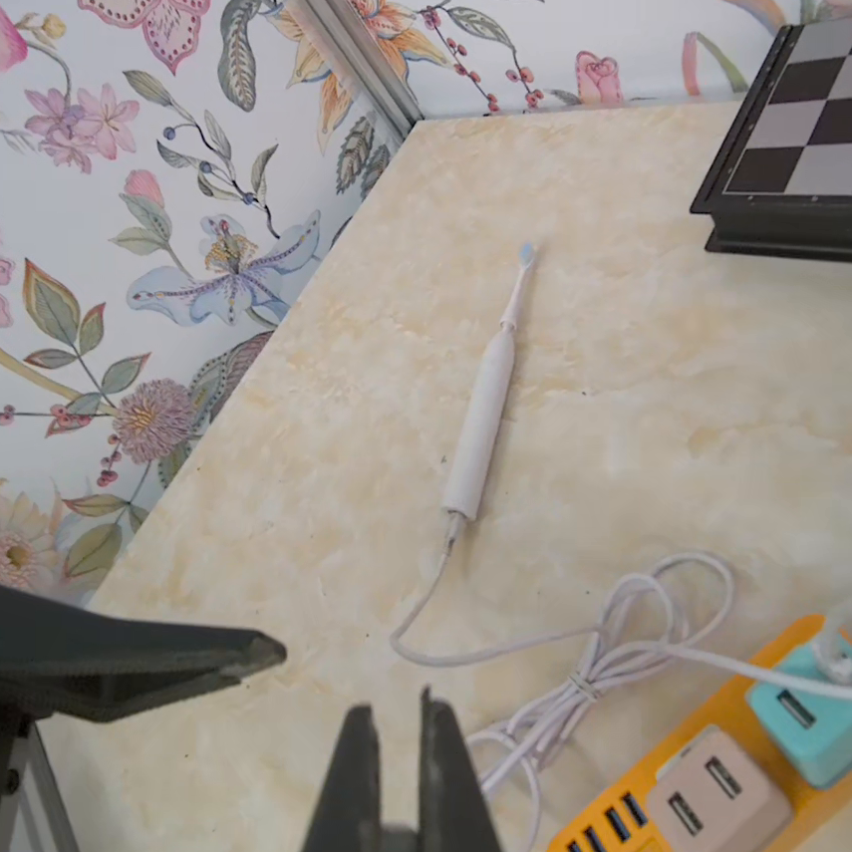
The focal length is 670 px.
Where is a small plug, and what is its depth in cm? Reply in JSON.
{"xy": [719, 808], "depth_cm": 23.0}
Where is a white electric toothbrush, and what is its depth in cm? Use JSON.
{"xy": [493, 373], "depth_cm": 48.9}
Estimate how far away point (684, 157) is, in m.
0.511
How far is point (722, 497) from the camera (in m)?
0.360
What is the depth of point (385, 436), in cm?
54.3
